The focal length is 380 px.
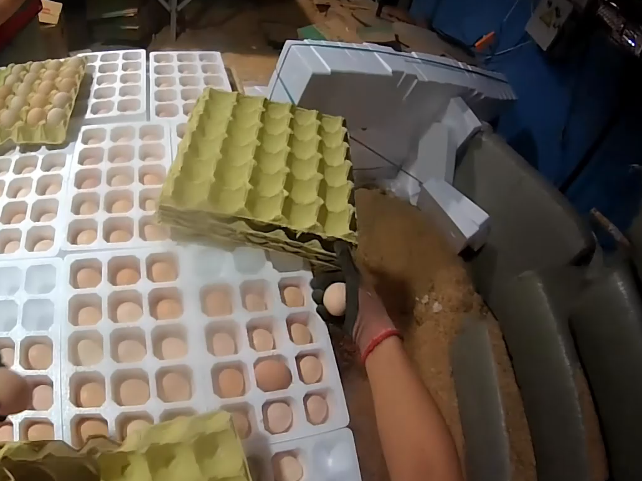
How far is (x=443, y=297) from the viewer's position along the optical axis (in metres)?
1.47

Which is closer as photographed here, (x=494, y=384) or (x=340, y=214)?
(x=340, y=214)

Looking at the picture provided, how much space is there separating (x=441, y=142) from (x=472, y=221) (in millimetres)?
406

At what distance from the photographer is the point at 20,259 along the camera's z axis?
0.43m

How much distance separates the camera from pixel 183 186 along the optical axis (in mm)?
502

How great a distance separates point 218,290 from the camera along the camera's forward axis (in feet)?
1.69

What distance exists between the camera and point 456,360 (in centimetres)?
133.8

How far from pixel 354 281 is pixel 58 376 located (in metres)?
0.39

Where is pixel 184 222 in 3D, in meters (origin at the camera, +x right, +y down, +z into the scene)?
(-0.190, -0.026, 0.510)

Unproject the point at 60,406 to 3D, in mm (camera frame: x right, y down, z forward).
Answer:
(-296, 204, 345)

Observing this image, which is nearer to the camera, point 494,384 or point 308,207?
point 308,207

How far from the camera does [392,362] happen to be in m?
0.41

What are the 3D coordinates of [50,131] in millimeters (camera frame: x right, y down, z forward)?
(-474, -207, 543)

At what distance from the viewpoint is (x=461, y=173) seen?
1653 mm

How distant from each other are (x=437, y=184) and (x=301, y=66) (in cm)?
77.7

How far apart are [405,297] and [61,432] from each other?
4.087 feet

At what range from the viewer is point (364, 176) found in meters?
1.80

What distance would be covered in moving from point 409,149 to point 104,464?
5.770ft

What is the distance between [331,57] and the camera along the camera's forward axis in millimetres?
1111

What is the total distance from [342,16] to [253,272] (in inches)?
107.43
